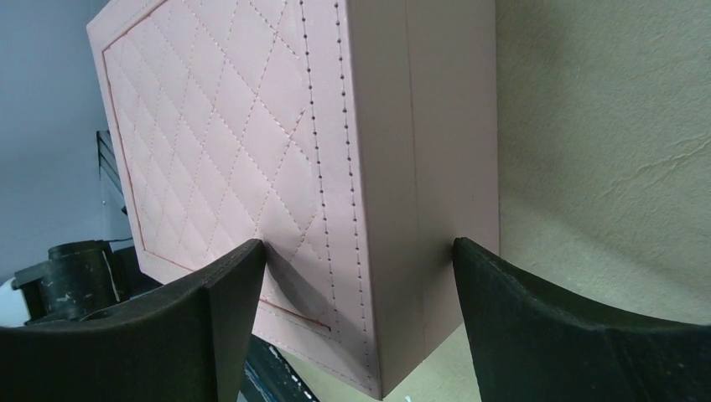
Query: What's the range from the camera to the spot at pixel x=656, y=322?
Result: 6.8 cm
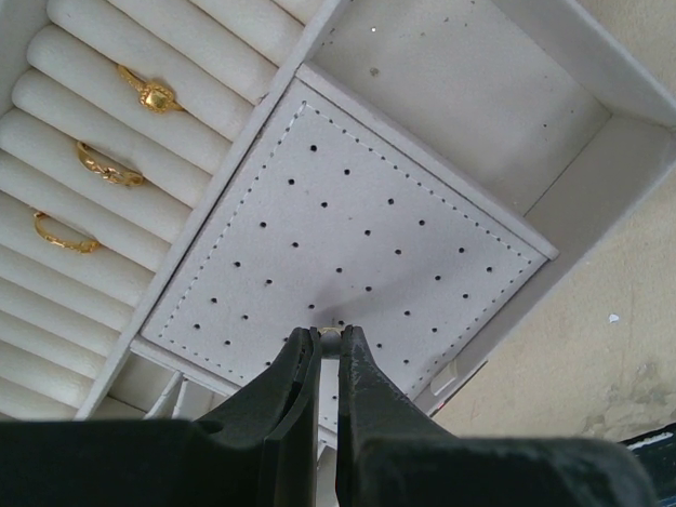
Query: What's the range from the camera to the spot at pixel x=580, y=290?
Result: 23.9 cm
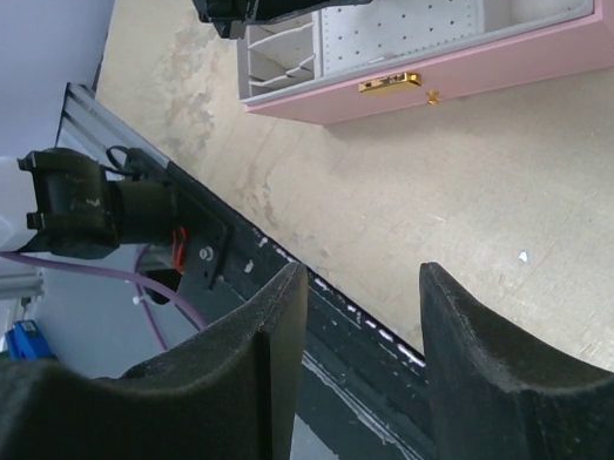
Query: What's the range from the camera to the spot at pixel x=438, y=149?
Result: 33.5 cm
